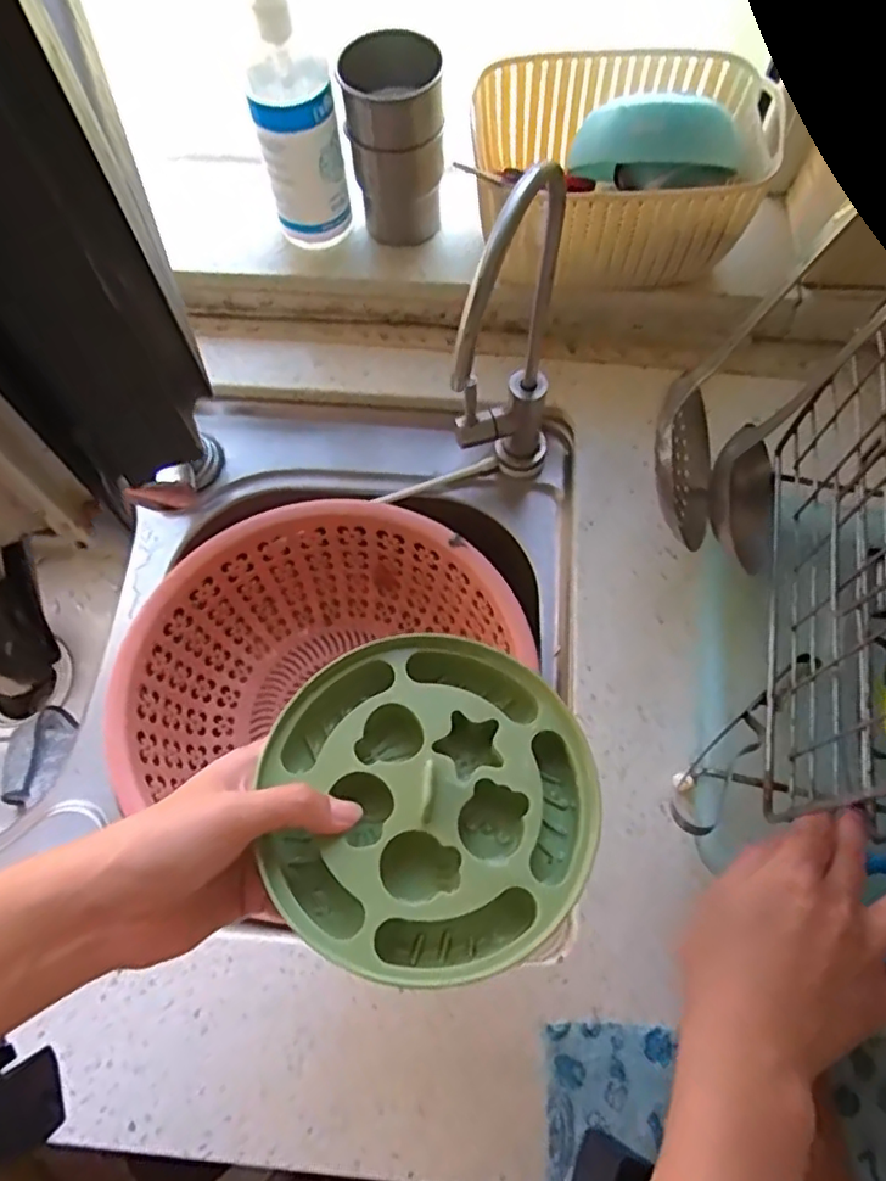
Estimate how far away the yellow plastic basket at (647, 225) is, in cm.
53.4
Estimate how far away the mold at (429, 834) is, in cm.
32.1
